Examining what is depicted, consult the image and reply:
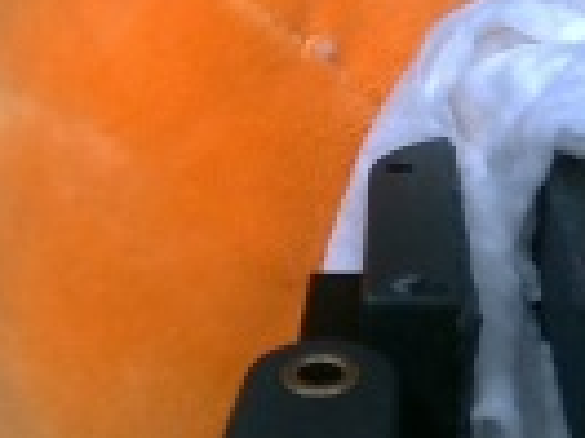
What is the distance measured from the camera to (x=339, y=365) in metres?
0.071

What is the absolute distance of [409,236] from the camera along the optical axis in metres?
0.082

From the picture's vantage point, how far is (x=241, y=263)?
10.6 cm

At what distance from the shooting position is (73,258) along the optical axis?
131 millimetres

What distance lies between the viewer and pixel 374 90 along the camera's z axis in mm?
113

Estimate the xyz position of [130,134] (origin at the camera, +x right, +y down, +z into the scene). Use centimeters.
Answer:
(-2.1, -1.2, 13.2)

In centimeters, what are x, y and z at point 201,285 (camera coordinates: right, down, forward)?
(-0.9, 0.7, 10.7)

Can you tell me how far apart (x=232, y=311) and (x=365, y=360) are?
0.036 metres

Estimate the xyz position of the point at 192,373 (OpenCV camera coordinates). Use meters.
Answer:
(-0.010, 0.016, 0.103)

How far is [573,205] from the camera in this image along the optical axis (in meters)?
0.086

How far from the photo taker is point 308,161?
0.111 metres

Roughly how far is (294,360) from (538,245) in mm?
32

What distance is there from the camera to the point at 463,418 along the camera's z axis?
0.075 metres

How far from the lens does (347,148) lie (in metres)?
0.110
